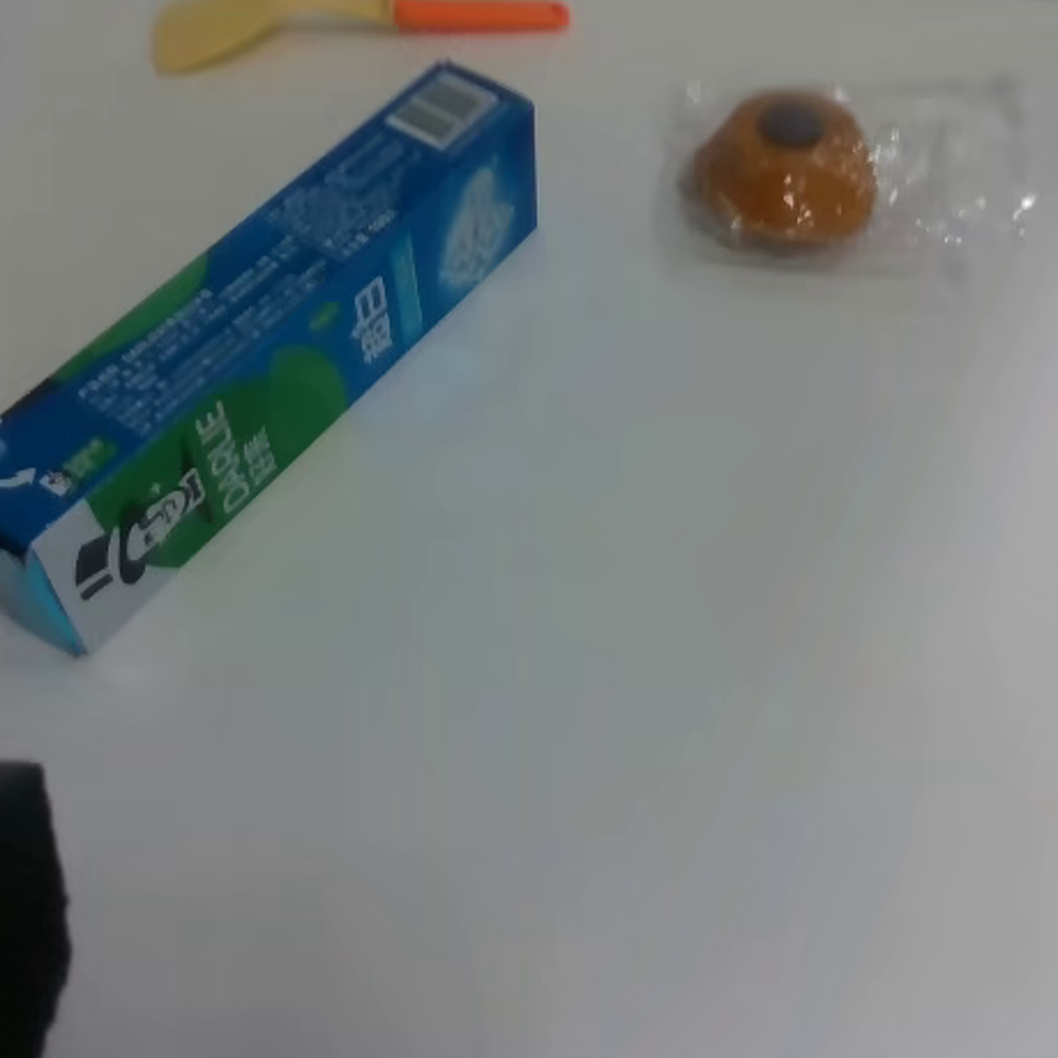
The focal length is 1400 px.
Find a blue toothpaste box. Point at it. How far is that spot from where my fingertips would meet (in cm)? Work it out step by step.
Where the fingertips would meet: pixel (653, 855), depth ≈ 12.0 cm
Blue toothpaste box: pixel (254, 344), depth ≈ 43.0 cm
Ahead = object depth - fingertip depth = 43.0 - 12.0 = 31.0 cm
Right of the fingertips ≈ -11.5 cm
Down from the fingertips ≈ -7.9 cm
Straight-line distance = sqrt(ahead^2 + right^2 + down^2) = sqrt(31.0^2 + (-11.5)^2 + (-7.9)^2) = 34.0 cm
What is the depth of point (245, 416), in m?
0.44
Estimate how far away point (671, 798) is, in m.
0.41
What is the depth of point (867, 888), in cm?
39.5
